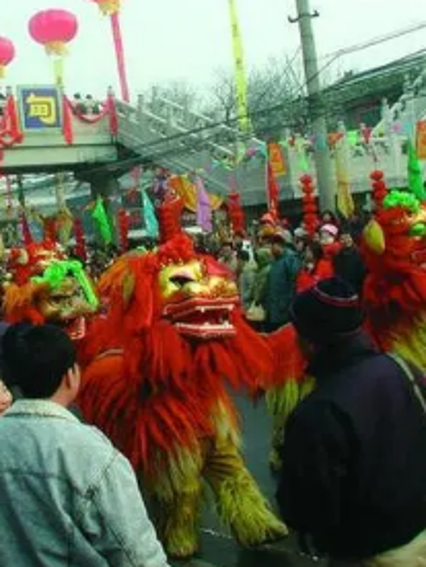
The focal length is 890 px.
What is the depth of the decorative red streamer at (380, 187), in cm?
679.5
